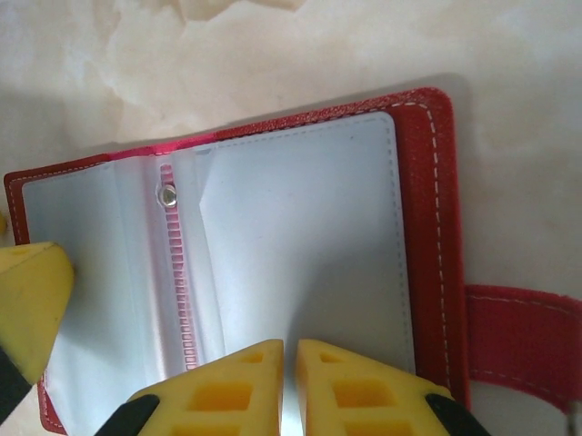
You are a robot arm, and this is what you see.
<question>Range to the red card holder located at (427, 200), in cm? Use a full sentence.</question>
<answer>Seen from the camera, the red card holder located at (427, 200) lies at a depth of 7.4 cm.</answer>
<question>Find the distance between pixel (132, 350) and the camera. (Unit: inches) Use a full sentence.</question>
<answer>Seen from the camera, pixel (132, 350) lies at a depth of 4.7 in.</answer>
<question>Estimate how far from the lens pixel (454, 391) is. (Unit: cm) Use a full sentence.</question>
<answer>Relative to the camera, pixel (454, 391) sits at a depth of 7.7 cm.</answer>
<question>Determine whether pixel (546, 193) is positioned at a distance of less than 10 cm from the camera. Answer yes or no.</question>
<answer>Yes.</answer>
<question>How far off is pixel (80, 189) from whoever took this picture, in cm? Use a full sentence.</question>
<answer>Looking through the camera, pixel (80, 189) is about 12.2 cm away.</answer>
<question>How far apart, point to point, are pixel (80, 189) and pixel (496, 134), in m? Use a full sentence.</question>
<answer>From pixel (80, 189) to pixel (496, 134) it is 0.124 m.</answer>
